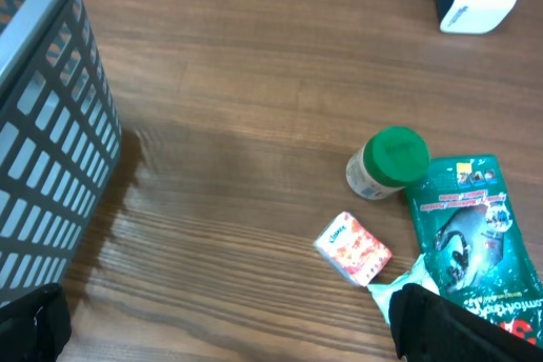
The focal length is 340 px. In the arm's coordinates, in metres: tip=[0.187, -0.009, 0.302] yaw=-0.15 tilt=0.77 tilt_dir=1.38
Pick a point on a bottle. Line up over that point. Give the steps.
Bottle: pixel (388, 163)
Where the gripper would land: (222, 294)
Gap right in the image ≈ 0.176 m
Gap up in the image ≈ 0.136 m
Image right, in the arm's axes = (cos(yaw), sin(yaw)) = (cos(-0.15), sin(-0.15)) = (0.989, -0.149)
Image up, in the arm's axes = (-sin(yaw), cos(yaw)) = (0.149, 0.989)
Move = gap right × image right + gap up × image up = 0.176 × (0.989, -0.149) + 0.136 × (0.149, 0.989) = (0.194, 0.108) m
New position = tip + move = (0.187, -0.009) + (0.194, 0.108) = (0.381, 0.099) m
Distance to move = √(0.194² + 0.108²) = 0.222 m
Lined up before the move (within 0.02 m)? 0.222 ≥ 0.02, so no
